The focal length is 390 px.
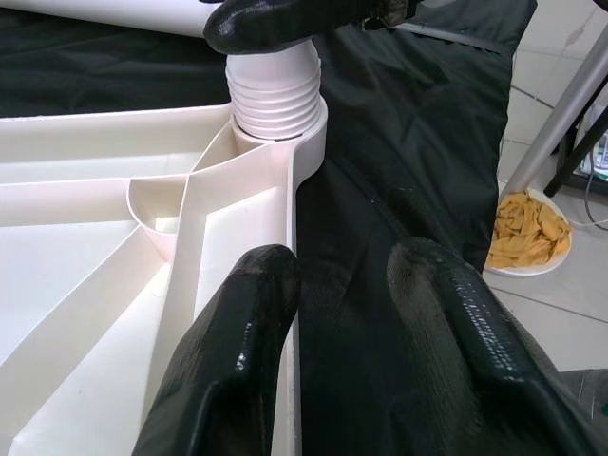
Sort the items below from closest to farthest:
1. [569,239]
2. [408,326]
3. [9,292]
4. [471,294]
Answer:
1. [471,294]
2. [408,326]
3. [9,292]
4. [569,239]

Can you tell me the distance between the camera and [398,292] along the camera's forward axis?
0.100 metres

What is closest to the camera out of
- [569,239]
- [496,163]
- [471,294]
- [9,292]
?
[471,294]

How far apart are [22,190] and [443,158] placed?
10.08 inches

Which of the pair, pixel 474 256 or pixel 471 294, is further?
pixel 474 256

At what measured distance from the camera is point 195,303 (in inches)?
7.05

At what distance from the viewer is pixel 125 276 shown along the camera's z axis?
0.183 metres

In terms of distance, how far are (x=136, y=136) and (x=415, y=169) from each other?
0.181 meters

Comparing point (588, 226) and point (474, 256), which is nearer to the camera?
point (474, 256)

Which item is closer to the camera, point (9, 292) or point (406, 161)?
point (9, 292)

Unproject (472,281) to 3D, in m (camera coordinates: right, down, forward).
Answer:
(0.030, 0.010, 0.071)

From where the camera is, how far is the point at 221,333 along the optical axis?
2.50 inches

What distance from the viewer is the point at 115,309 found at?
180 millimetres

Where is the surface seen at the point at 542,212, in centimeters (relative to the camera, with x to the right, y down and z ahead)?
(53.7, -3.5, 88.4)

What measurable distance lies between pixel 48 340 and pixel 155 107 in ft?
0.606

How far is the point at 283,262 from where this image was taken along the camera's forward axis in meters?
0.089

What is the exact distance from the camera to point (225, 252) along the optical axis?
19.8 cm

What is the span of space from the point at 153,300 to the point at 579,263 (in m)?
0.997

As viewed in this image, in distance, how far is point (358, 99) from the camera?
0.299 m

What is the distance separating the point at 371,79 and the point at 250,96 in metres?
0.148

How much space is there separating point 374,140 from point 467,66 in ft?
0.399

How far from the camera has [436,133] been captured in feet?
0.918

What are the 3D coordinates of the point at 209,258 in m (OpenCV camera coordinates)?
(-0.051, 0.016, 0.196)
